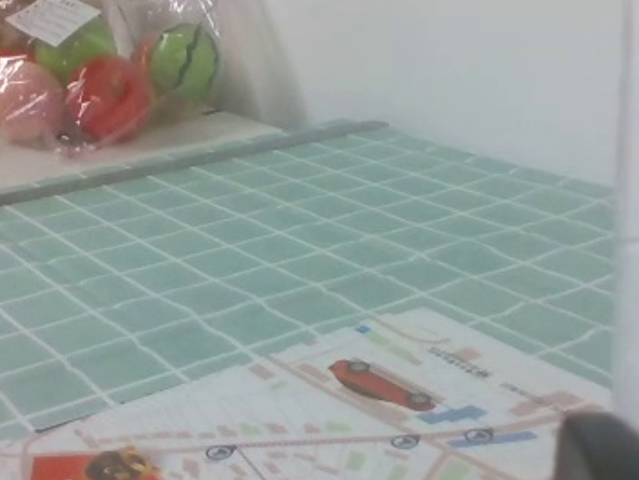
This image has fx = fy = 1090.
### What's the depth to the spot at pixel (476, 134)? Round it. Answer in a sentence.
Looking through the camera, the spot at pixel (476, 134) is about 36 inches away.

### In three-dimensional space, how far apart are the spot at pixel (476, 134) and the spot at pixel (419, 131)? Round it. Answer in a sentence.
The 3D distance between the spot at pixel (476, 134) and the spot at pixel (419, 131) comes to 3 inches.

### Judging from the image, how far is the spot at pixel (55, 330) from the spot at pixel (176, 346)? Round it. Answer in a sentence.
The segment joining the spot at pixel (55, 330) and the spot at pixel (176, 346) has a length of 3 inches.

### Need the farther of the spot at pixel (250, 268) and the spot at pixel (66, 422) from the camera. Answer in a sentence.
Of the spot at pixel (250, 268) and the spot at pixel (66, 422), the one farther from the camera is the spot at pixel (250, 268).

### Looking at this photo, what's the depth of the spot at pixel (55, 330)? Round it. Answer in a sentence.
In camera coordinates, the spot at pixel (55, 330) has a depth of 23 inches.

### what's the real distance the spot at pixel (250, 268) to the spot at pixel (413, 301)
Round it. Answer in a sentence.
A string stretched from the spot at pixel (250, 268) to the spot at pixel (413, 301) would measure 4 inches.

